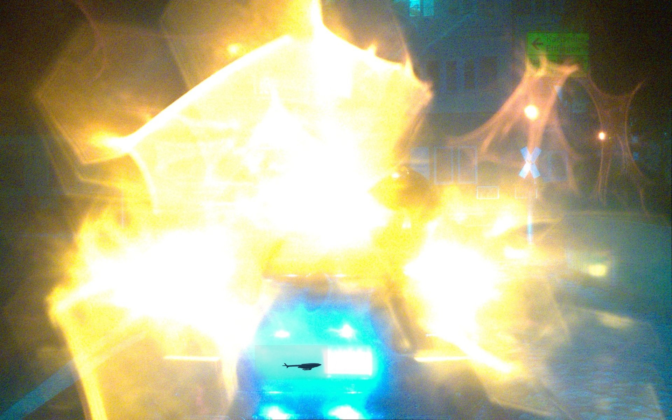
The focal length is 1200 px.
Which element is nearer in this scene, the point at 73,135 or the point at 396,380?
the point at 396,380

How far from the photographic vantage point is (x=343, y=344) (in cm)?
572

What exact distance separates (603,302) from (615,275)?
5.47ft

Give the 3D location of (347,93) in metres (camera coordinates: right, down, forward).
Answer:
(0.56, -4.73, 50.67)

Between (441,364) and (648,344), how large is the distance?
4.71 meters

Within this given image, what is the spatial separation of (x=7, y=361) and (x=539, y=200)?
18.8 m

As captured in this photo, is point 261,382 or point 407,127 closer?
point 261,382

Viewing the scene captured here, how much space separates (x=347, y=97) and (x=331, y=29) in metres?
2.93

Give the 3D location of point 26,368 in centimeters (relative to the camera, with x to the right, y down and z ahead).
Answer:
(-246, 130, 962)

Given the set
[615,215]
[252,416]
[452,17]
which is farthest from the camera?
[452,17]

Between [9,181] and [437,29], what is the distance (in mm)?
19470

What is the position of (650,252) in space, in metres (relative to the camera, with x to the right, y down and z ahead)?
(3.43, 0.51, 12.99)

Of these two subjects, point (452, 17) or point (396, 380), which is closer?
point (396, 380)

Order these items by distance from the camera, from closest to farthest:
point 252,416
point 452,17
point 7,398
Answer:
point 252,416, point 7,398, point 452,17

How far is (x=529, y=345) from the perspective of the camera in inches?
394

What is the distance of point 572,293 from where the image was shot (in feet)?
47.5

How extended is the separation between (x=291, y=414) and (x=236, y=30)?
46.8m

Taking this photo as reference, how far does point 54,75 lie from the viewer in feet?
225

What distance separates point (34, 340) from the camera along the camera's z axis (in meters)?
11.7

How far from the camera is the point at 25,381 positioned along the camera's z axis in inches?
351

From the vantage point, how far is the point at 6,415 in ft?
25.3

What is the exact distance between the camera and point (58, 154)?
2034 inches

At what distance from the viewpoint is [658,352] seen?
9561 mm
